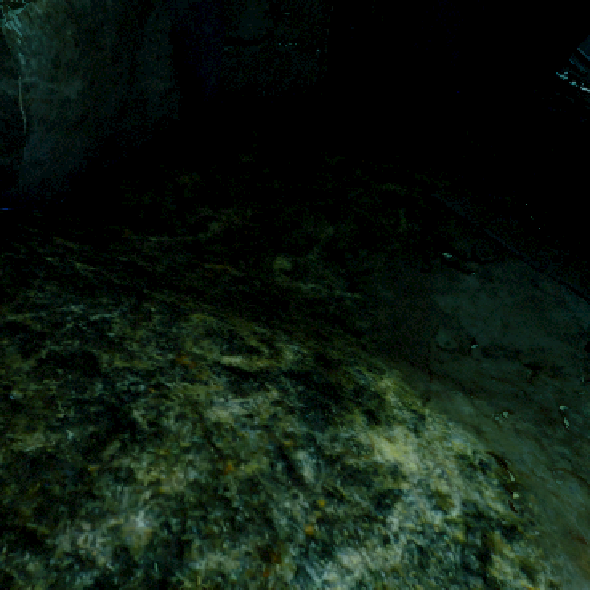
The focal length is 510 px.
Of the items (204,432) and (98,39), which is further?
(98,39)

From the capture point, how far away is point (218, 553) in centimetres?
180

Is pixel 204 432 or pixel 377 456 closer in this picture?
pixel 204 432

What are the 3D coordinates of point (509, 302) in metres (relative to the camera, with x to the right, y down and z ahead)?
(1.62, 0.06, 4.12)

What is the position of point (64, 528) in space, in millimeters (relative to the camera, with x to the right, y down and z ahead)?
(-798, 805, 1701)

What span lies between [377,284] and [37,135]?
2564 millimetres

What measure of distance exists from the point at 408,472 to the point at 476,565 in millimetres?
428

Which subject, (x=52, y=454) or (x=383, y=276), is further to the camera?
(x=383, y=276)

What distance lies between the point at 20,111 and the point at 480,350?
329 cm

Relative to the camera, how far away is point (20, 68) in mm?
2574

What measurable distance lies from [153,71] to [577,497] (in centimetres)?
400

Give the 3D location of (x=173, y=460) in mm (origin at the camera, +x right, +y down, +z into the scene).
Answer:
(-491, 663, 2008)

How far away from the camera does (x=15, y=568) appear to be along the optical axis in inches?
61.8

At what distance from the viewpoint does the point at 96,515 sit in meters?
1.76

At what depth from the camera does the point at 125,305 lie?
2.68 metres

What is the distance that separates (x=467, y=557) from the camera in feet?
7.01

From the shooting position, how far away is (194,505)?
190 cm

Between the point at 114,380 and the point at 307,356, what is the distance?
1071 millimetres

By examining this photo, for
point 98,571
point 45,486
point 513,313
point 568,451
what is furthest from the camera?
point 513,313

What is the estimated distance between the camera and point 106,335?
2.43 meters

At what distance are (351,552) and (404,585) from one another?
0.72 ft

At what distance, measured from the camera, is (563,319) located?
4.04m

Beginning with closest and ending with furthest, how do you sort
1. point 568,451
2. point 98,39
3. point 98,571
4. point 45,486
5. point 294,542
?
point 98,571 → point 45,486 → point 294,542 → point 568,451 → point 98,39
